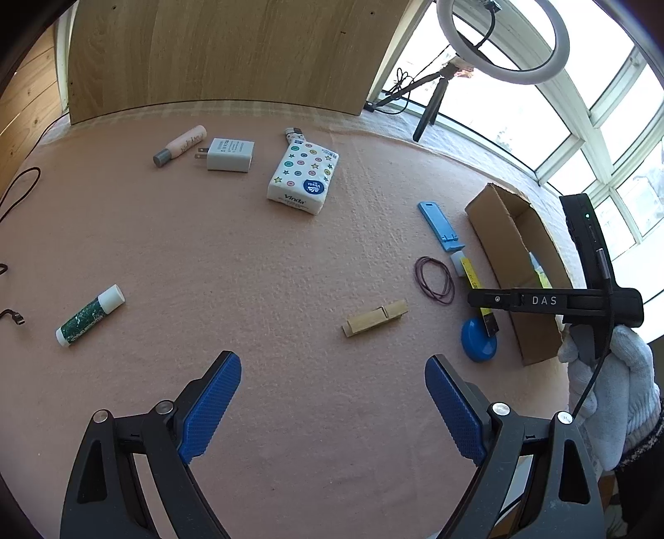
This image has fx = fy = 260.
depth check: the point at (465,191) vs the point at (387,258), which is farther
The point at (465,191)
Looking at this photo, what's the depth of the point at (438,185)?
~36.2 cm
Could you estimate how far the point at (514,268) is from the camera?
~27.0 cm
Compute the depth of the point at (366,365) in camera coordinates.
~19.2 cm
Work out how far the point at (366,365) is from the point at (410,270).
~11.1 cm
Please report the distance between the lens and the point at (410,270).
~25.2 cm
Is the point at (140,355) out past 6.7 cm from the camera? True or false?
True
